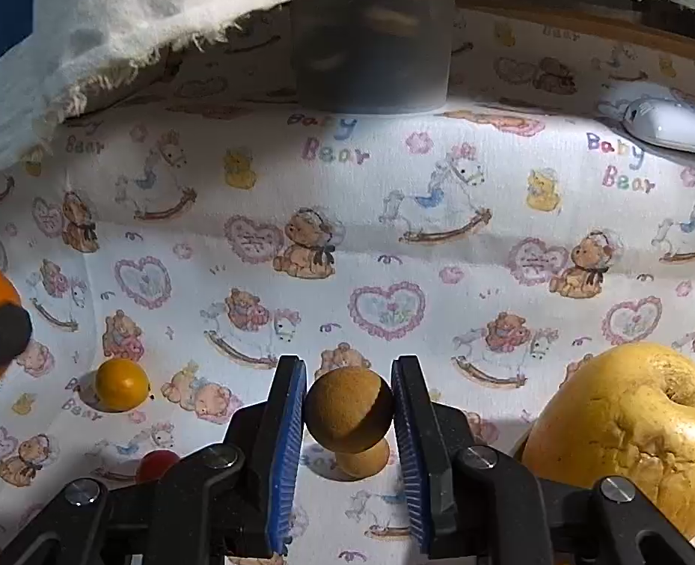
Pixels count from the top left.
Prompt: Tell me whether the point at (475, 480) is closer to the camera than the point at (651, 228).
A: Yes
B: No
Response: A

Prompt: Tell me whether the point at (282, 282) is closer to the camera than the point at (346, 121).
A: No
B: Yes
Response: A

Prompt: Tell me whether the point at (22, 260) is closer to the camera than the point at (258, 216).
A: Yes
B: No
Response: B

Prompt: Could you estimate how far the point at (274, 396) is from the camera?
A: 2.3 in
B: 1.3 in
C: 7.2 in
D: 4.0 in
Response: D

